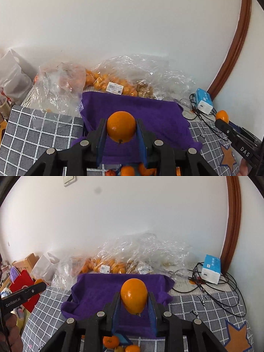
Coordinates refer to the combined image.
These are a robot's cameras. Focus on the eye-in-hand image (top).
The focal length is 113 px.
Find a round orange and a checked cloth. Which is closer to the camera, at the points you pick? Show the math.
Round orange: at (121, 127), depth ≈ 10.0 cm
Checked cloth: at (30, 136), depth ≈ 20.9 cm
Depths: 10.0 < 20.9
Closer to the camera: round orange
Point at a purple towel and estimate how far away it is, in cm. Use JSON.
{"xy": [161, 118], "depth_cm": 37.5}
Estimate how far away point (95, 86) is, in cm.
41.4
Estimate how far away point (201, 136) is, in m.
0.333
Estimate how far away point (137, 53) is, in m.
0.443
